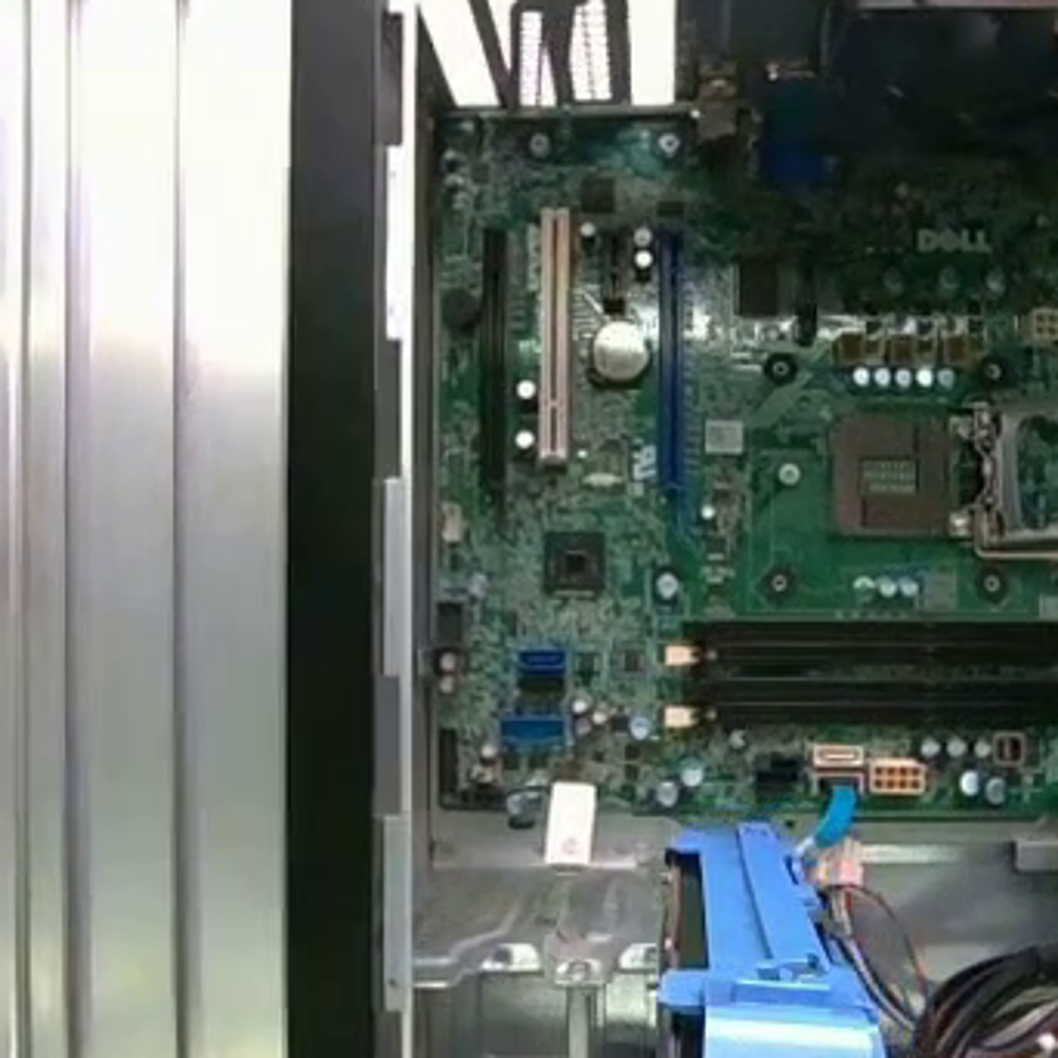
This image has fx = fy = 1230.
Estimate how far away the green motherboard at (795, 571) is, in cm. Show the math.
Real size ≈ 21.5 cm
Endpoints: (795, 193), (795, 805)
Size in pixels = 805 - 193 = 612 px
Depth = focal length · real size / size in pixels = 1230 · 21.5 / 612 = 43.2 cm
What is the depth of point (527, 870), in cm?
42.3
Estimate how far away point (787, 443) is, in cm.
43.0
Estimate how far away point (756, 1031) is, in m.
0.127
